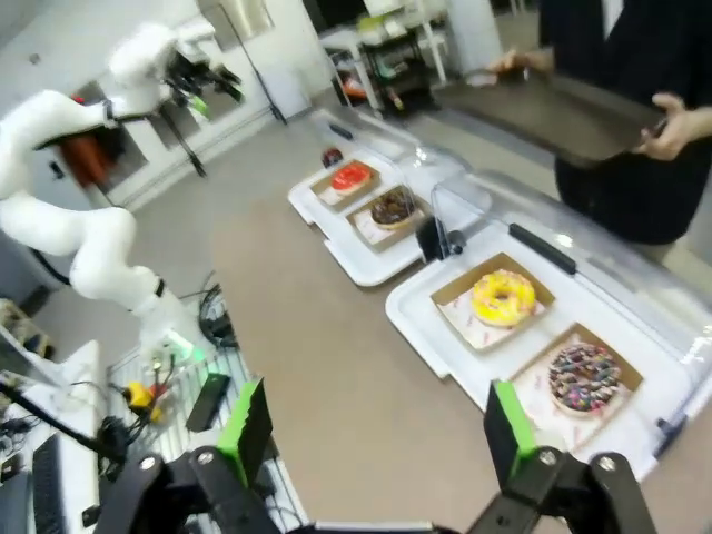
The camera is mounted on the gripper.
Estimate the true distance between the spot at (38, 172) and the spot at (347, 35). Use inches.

120.4in.

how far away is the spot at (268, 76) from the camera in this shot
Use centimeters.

365.6cm.

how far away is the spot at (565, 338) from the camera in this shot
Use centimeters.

49.1cm.

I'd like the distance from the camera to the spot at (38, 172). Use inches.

108.2in.

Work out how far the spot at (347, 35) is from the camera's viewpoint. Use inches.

122.3in.

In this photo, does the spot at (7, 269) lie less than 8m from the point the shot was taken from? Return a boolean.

True

